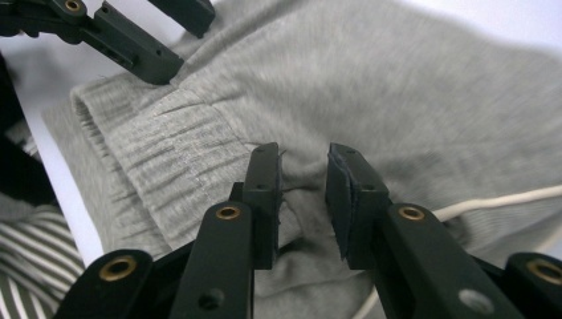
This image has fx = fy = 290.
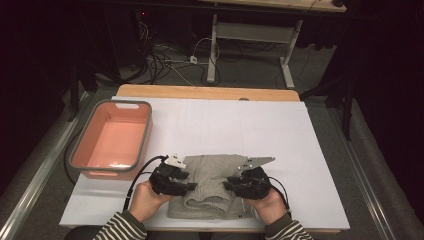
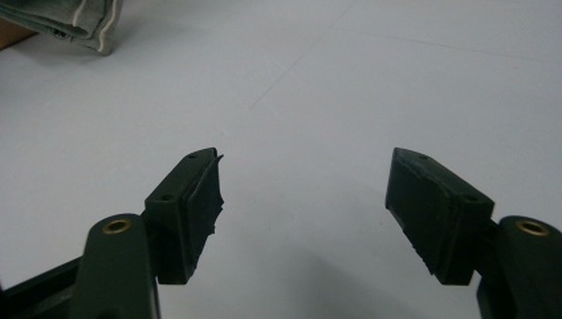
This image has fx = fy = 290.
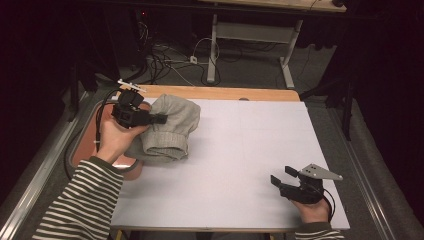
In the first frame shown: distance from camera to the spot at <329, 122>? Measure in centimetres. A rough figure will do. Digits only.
16
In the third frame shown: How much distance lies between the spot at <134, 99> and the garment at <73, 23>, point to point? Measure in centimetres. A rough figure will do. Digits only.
11
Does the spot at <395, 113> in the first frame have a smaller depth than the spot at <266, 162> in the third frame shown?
Yes
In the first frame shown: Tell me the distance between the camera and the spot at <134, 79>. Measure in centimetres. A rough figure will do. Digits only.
18
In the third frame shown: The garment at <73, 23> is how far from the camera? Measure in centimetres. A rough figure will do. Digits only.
27
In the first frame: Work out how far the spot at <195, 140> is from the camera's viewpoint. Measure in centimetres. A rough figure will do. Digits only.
15
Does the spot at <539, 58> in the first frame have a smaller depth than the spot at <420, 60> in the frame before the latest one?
Yes
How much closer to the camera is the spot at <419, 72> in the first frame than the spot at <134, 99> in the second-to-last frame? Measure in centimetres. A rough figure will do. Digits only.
7
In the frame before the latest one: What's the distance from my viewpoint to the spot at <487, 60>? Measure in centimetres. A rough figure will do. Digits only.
22
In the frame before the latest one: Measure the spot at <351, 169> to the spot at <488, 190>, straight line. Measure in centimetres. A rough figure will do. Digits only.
7
